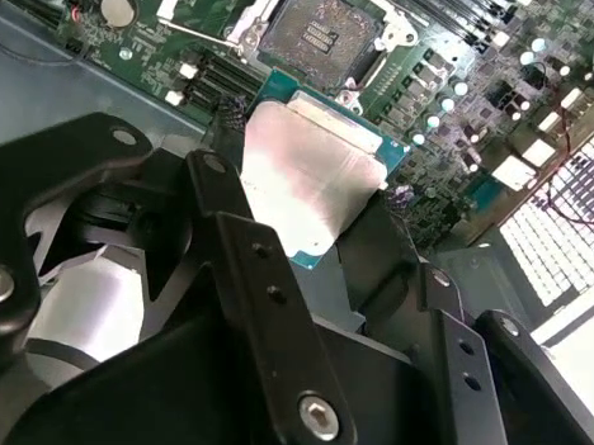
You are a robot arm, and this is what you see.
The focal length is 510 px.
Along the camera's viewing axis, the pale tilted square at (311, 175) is 14.4 cm out.
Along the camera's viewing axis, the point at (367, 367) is 8.5 cm out.
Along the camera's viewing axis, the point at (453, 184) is 36.3 cm out.
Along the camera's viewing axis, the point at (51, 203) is 8.1 cm out.
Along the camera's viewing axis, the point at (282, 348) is 7.0 cm out.
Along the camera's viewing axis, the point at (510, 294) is 29.4 cm out.
